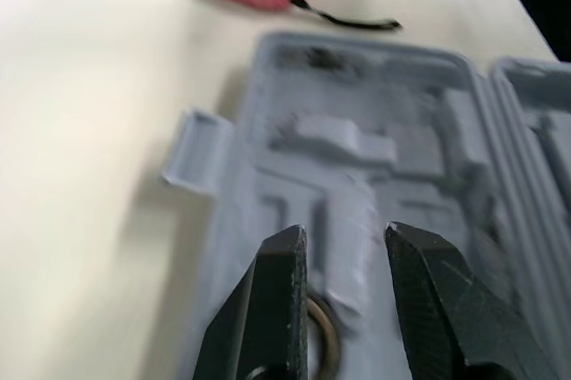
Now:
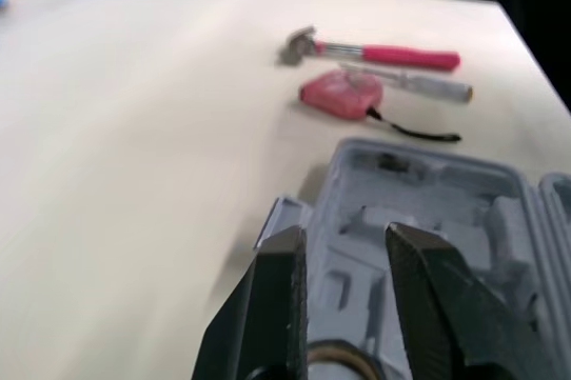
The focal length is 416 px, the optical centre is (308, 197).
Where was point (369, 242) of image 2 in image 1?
[305, 157]
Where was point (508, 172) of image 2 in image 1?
[455, 60]
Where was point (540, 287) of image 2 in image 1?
[499, 190]
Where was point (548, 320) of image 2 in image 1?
[508, 226]
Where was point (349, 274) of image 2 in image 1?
[283, 198]
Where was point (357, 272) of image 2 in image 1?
[293, 194]
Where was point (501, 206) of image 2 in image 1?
[451, 101]
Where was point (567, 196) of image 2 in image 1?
[519, 83]
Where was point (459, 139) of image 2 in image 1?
[398, 26]
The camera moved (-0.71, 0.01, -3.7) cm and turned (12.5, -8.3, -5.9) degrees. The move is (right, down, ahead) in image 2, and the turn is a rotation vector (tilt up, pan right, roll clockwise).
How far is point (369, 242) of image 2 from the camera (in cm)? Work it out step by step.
In image 1: (305, 157)
Lens distortion: small
With the camera's turn undone = (305, 157) rotated by (-12.5, 8.3, 5.9) degrees = (365, 251)
Shift in y = 251 − 242 = 9 px, too small to triangulate
Depth by eye ≈ 21.7 cm
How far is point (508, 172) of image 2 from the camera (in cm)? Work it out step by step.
In image 1: (455, 60)
Lens distortion: small
With the camera's turn undone = (455, 60) rotated by (-12.5, 8.3, 5.9) degrees = (528, 169)
Shift in x = 528 − 508 = 20 px
Pixels from centre = 528 − 308 = 220 px
Depth = (focal length × move right − pixels from centre × move ahead) ÷ shift = (416 × (-0.71) − 220 × (-3.7)) ÷ 20 = (-295.36 − (-814)) ÷ 20 = 518.64 ÷ 20 = 25.9 cm
